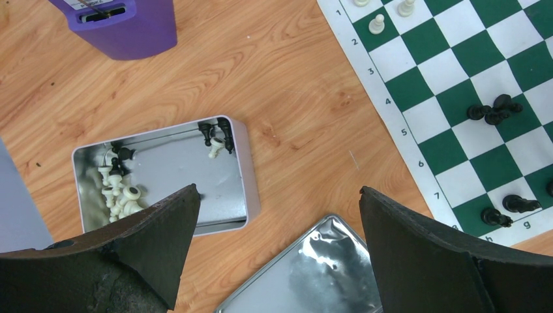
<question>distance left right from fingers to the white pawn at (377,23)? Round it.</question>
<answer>10cm to the right</answer>
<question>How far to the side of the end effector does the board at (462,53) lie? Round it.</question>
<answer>19cm to the right</answer>
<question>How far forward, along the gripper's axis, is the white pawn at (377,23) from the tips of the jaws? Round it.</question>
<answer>21cm</answer>
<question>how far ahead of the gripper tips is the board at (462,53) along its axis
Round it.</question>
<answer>18cm</answer>
